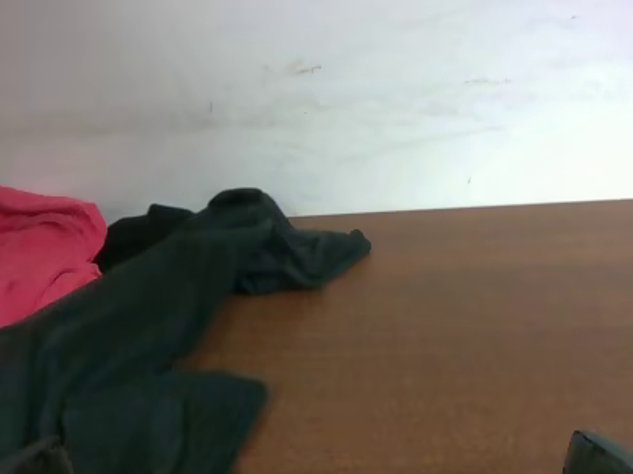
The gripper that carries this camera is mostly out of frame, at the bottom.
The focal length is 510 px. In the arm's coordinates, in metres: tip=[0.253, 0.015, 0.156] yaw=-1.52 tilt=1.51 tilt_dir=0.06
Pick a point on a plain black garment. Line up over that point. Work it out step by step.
Plain black garment: pixel (306, 256)
Where the gripper would land: below the image
Error right in the image ≈ -0.026 m
Error up in the image ≈ 0.360 m
Image right, in the arm's axes = (cos(yaw), sin(yaw)) = (cos(-1.52), sin(-1.52)) = (0.051, -0.999)
Image up, in the arm's axes = (-sin(yaw), cos(yaw)) = (0.999, 0.051)
Move = error right × image right + error up × image up = -0.026 × (0.051, -0.999) + 0.360 × (0.999, 0.051) = (0.358, 0.044) m
Target = tip + move = (0.253, 0.015) + (0.358, 0.044) = (0.611, 0.059) m
Length of the move = √(0.358² + 0.044²) = 0.361 m
Lined up before the move (within 0.02 m)? 0.361 ≥ 0.02, so no
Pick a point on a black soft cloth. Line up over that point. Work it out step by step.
Black soft cloth: pixel (66, 376)
Where the gripper would land: below the image
Error right in the image ≈ -0.168 m
Error up in the image ≈ 0.177 m
Image right, in the arm's axes = (cos(yaw), sin(yaw)) = (cos(-1.52), sin(-1.52)) = (0.051, -0.999)
Image up, in the arm's axes = (-sin(yaw), cos(yaw)) = (0.999, 0.051)
Move = error right × image right + error up × image up = -0.168 × (0.051, -0.999) + 0.177 × (0.999, 0.051) = (0.168, 0.177) m
Target = tip + move = (0.253, 0.015) + (0.168, 0.177) = (0.421, 0.192) m
Length of the move = √(0.168² + 0.177²) = 0.244 m
Lined up before the move (within 0.02 m)? 0.244 ≥ 0.02, so no
